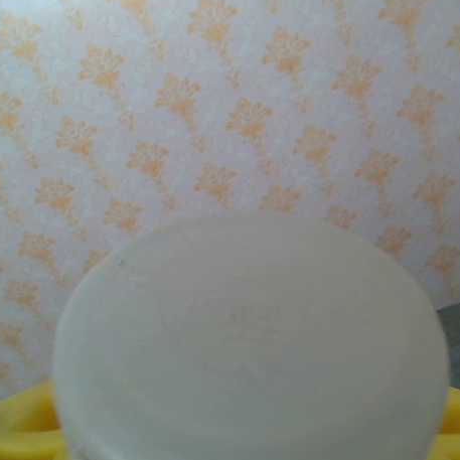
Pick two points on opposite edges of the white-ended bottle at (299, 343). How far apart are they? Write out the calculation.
Physical span: about 5.9 cm
Edges: (55, 343), (445, 343)
Span in the image = 445 - 55 = 390 px
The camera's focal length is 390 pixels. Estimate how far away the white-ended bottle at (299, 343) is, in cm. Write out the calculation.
Distance from the camera = focal length * physical span / span in the image = 390 * 5.9 / 390 = 5.9 cm
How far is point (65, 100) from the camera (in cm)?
48.5
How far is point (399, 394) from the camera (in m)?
0.05
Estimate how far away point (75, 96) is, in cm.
48.4
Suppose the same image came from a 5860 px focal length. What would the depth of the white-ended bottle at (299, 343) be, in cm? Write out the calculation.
Distance from the camera = focal length * physical span / span in the image = 5860 * 5.9 / 390 = 88.7 cm
